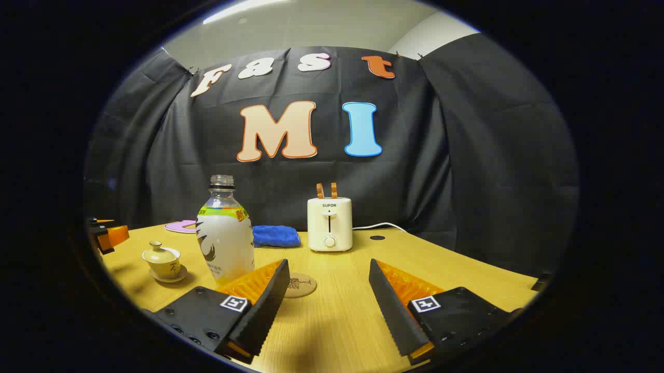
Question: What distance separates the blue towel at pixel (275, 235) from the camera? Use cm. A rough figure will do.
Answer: I'd estimate 52 cm.

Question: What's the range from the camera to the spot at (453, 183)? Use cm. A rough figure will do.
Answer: Estimated at 73 cm.

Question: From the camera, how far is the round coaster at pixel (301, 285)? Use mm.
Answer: The depth is 265 mm.

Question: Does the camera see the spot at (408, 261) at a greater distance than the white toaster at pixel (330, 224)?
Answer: no

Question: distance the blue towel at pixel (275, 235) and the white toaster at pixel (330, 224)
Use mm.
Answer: Straight line: 204 mm.

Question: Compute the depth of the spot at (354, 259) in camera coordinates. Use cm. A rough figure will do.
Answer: About 41 cm.

